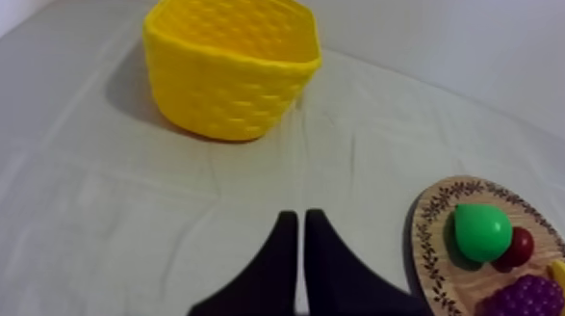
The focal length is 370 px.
Let me know the depth of the yellow woven basket at <234, 61>. Give it in cm. No need to be exact. Return JSON. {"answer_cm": 34}
Identify whichever of point <453, 258> and point <352, 165> lies farther from the camera. Return JSON. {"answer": "point <352, 165>"}
Tell me how far into the scene point <243, 28> sits, measured from the camera. Give it in cm. No need to be exact. Return JSON. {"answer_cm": 53}
Say which is nearer to the lens: point <12, 191> or point <379, 208>. Return JSON. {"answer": "point <12, 191>"}
how far apart point <352, 165> and the yellow woven basket at <234, 61>
Give it in cm. No need to be exact. Return JSON. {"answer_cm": 21}
